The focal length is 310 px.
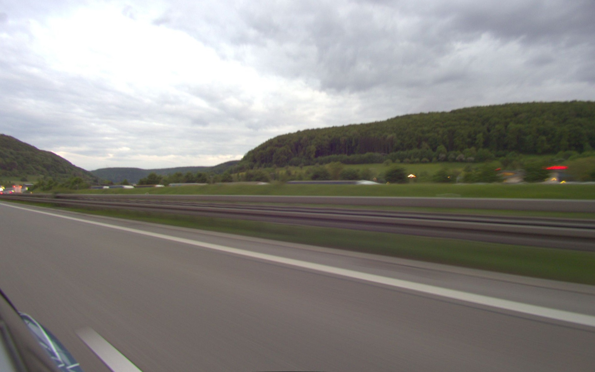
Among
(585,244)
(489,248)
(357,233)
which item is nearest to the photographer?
(585,244)

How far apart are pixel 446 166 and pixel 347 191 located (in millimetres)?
48724

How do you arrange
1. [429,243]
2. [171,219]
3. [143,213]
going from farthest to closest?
[143,213] > [171,219] > [429,243]

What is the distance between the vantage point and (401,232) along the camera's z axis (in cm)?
622

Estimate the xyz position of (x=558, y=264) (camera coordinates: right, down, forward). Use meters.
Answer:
(4.19, 1.23, 4.88)

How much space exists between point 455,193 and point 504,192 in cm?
338

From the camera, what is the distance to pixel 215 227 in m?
11.3

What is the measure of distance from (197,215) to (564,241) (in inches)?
393

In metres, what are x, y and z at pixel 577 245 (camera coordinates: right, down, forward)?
(4.16, 0.87, 4.51)

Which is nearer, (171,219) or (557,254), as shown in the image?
(557,254)

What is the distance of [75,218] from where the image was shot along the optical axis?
675 inches

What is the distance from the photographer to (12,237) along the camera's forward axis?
10.3 m

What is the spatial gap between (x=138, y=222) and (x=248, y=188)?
96.8ft

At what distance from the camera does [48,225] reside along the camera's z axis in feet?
45.6

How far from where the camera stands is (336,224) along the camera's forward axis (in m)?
7.27

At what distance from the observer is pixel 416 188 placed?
2813 cm

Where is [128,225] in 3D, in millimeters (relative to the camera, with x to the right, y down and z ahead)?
(-7217, 1716, 13600)

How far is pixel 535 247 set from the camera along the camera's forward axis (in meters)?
4.78

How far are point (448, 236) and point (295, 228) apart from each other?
4419 mm

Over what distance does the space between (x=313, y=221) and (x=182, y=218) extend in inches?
274

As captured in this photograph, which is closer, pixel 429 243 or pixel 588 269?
pixel 588 269

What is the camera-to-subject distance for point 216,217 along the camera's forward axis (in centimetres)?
1041

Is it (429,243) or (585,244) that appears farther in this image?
(429,243)
